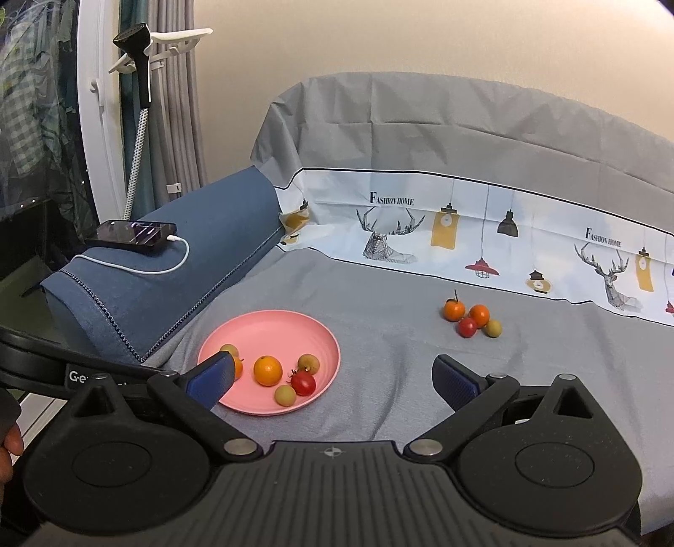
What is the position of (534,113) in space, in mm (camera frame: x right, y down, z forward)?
(504, -429, 596)

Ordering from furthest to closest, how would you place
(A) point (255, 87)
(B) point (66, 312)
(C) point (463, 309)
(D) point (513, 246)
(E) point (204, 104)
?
(E) point (204, 104)
(A) point (255, 87)
(D) point (513, 246)
(C) point (463, 309)
(B) point (66, 312)

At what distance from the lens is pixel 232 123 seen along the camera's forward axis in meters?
1.01

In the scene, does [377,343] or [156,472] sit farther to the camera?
[377,343]

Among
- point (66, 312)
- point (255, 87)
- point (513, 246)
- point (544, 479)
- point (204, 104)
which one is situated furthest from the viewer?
point (204, 104)

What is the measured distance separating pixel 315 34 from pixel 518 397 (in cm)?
105.9

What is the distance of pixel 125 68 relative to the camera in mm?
641

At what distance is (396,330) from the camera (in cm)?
50.7

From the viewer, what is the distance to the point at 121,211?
1019 mm

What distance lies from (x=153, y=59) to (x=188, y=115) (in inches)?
13.53

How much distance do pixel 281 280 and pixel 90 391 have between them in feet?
1.81

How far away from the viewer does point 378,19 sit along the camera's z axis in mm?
675

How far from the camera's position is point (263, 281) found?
1.983 feet

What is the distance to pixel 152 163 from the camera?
2.744 ft

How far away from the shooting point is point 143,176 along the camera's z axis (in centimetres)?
82.5

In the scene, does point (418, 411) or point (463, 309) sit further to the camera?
point (463, 309)

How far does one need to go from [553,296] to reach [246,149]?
1062 millimetres

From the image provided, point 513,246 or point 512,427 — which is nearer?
point 512,427

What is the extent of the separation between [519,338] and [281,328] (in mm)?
404

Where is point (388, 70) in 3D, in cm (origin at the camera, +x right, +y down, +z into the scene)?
(15.3, -60.9, 74.8)

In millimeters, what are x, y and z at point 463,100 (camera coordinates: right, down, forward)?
(317, -450, 638)

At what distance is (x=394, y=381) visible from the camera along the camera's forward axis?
41.0cm

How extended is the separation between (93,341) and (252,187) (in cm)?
50.7
